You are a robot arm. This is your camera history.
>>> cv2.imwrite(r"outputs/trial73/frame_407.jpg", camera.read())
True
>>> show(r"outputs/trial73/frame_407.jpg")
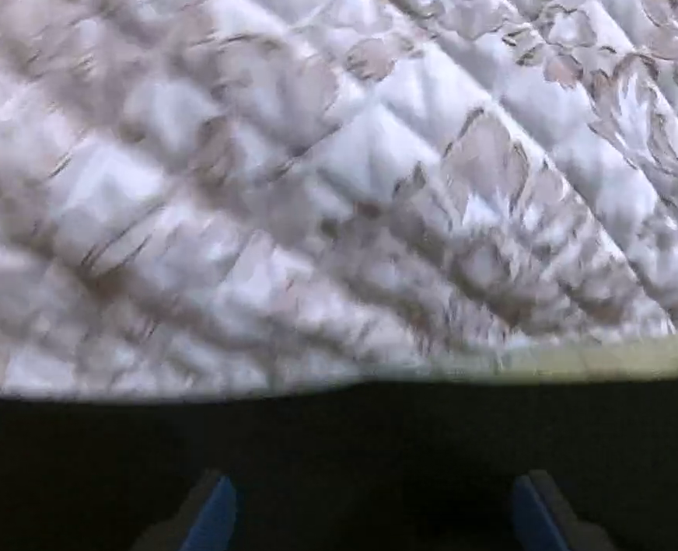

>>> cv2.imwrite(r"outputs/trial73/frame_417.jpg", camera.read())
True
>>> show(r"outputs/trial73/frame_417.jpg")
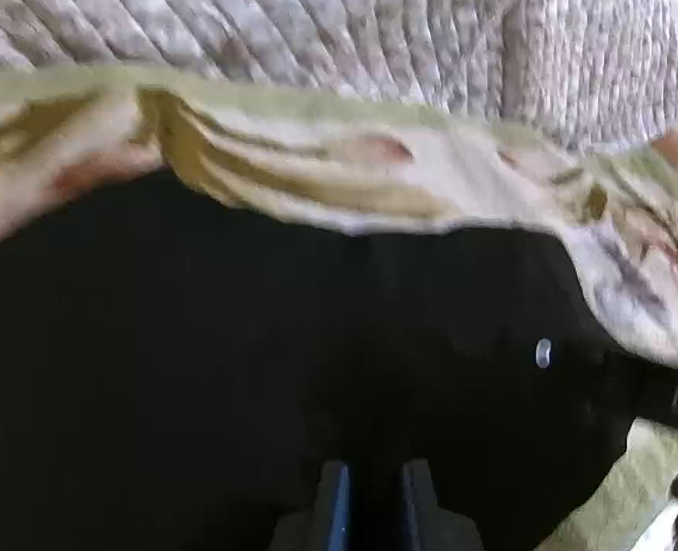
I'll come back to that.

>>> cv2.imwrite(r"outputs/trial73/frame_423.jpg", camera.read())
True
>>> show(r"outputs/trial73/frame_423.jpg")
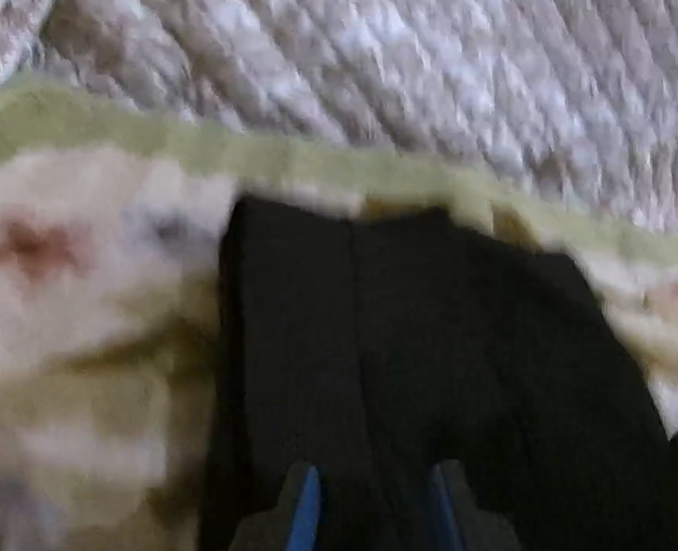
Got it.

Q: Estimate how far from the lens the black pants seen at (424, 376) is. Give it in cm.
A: 17.8 cm
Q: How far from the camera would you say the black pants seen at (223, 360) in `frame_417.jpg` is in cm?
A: 18.6 cm
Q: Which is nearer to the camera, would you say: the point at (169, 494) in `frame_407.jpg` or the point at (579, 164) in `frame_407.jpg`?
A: The point at (169, 494) in `frame_407.jpg`
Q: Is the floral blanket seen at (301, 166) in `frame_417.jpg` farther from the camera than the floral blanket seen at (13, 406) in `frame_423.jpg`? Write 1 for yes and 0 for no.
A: 1
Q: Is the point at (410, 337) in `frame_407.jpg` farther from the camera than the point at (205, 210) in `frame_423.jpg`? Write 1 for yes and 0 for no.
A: 0
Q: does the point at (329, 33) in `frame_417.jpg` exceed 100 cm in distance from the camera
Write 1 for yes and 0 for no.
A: 0
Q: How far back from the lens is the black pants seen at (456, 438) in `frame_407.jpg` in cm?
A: 15.3 cm
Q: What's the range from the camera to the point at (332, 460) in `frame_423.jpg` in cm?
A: 14.3 cm
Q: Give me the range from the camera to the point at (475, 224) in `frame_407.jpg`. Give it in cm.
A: 17.8 cm
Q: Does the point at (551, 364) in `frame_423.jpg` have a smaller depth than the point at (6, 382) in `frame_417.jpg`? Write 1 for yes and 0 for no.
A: 0
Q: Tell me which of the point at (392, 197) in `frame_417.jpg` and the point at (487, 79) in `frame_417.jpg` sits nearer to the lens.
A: The point at (392, 197) in `frame_417.jpg`
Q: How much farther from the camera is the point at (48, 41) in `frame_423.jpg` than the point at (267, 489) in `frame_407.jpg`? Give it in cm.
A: 17.4 cm
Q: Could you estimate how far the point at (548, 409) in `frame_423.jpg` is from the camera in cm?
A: 17.3 cm
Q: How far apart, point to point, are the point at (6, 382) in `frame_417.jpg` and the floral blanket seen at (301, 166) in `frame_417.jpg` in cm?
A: 26.4 cm
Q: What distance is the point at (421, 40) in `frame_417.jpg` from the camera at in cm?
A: 53.9 cm
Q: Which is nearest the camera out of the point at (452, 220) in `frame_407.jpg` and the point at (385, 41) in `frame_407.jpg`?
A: The point at (385, 41) in `frame_407.jpg`
